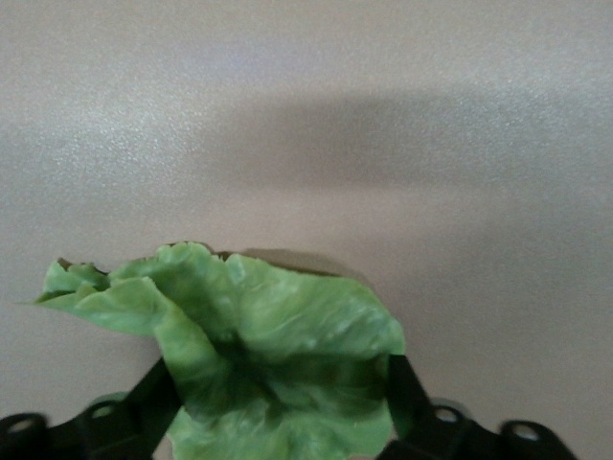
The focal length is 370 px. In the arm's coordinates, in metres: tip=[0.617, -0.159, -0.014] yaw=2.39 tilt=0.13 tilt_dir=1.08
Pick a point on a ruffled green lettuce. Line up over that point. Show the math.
Ruffled green lettuce: at (275, 352)
Spot straight below the gripper: (286, 374)
Gap right in the image ≈ -0.002 m
Gap up in the image ≈ 0.027 m
Image right, in the arm's axes = (cos(yaw), sin(yaw)) = (cos(2.39), sin(2.39)) = (-0.731, 0.683)
Image up, in the arm's axes = (-sin(yaw), cos(yaw)) = (-0.683, -0.731)
Move = gap right · image right + gap up · image up = -0.002 · (-0.731, 0.683) + 0.027 · (-0.683, -0.731) = (-0.017, -0.021) m
Target = tip + move = (0.617, -0.159) + (-0.017, -0.021) = (0.600, -0.180) m
Distance to move = √((-0.017)² + (-0.021)²) = 0.027 m
Lined up already (within 0.02 m)? 0.027 ≥ 0.02, so no
